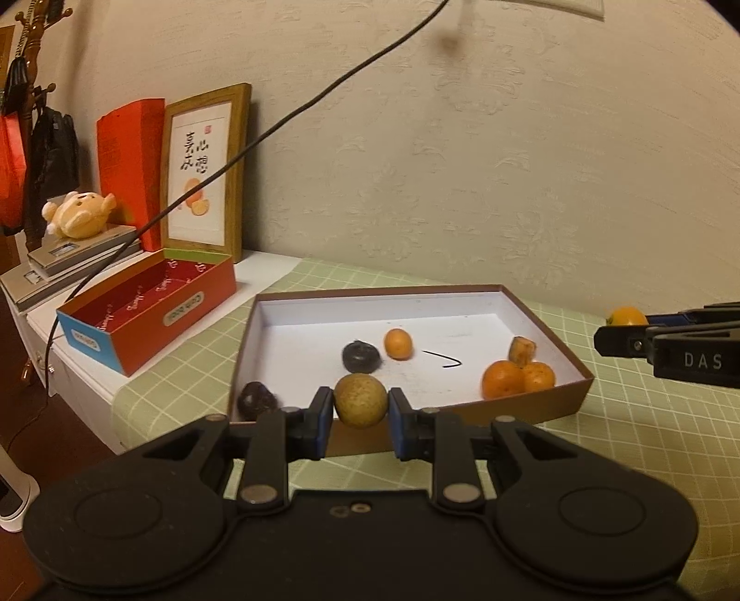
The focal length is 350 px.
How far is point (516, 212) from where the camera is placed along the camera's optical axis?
0.483m

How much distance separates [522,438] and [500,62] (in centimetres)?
52.8

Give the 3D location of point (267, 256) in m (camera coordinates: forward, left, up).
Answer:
(0.657, 0.188, 0.113)

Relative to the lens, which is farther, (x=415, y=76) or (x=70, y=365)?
(x=415, y=76)

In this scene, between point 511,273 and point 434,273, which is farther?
point 434,273

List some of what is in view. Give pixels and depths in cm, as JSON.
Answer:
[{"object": "brownish round fruit", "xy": [361, 400], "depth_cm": 14.4}, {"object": "shallow box", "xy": [455, 339], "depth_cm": 41.3}]

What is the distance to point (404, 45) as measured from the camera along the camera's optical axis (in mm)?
418

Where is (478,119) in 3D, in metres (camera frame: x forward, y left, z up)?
(0.439, -0.174, 0.292)

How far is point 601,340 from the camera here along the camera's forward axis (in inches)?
6.74

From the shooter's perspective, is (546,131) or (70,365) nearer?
(70,365)

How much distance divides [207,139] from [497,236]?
56.7cm

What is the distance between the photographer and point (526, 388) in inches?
11.84

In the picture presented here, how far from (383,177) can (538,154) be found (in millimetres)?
255

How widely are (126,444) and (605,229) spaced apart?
2.333 ft

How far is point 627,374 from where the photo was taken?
0.344 metres

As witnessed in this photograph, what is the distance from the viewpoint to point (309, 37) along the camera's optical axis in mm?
457

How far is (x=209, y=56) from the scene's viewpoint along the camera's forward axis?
532 millimetres

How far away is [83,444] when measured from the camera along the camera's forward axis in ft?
2.125
